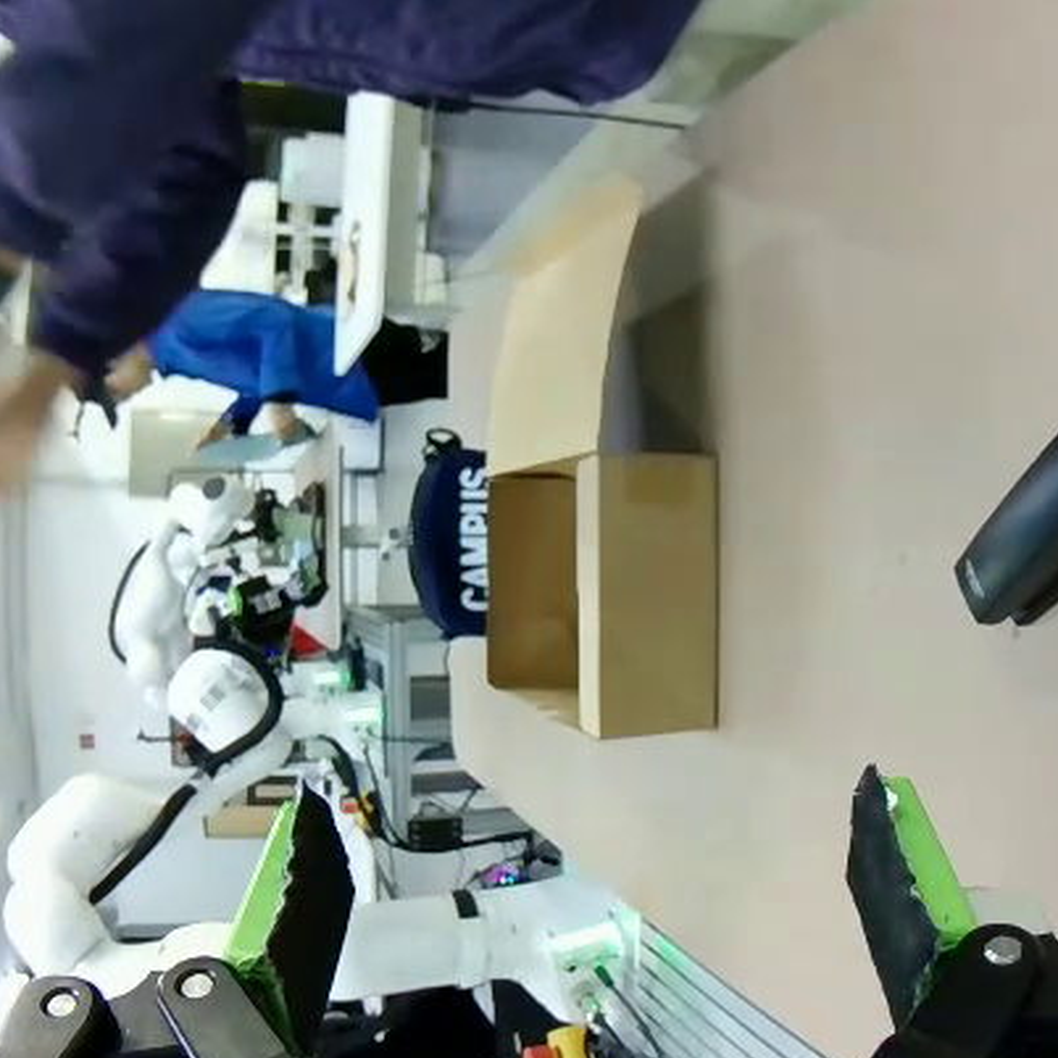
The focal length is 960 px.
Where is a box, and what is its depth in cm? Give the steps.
Position in the image: (606, 527)
Edge pixels: (602, 185), (602, 738)
Apparent size = 738 − 185 = 553 px
Real size ≈ 37.1 cm
Distance = focal length × real size ÷ apparent size = 960 × 37.1 ÷ 553 = 64.4 cm
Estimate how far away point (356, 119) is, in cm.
226.3
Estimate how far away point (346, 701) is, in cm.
248.5
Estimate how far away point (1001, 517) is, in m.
0.34
